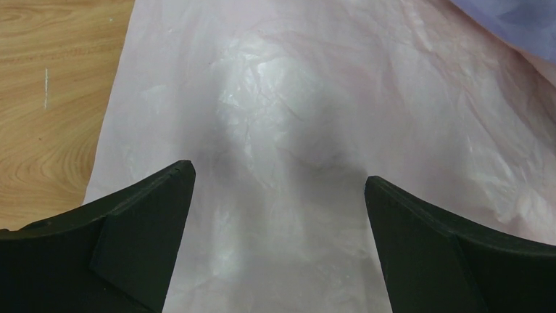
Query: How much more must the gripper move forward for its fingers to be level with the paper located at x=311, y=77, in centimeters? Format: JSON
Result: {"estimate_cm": 6.0}
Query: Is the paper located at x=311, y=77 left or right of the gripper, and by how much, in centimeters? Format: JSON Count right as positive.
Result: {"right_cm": 2.0}
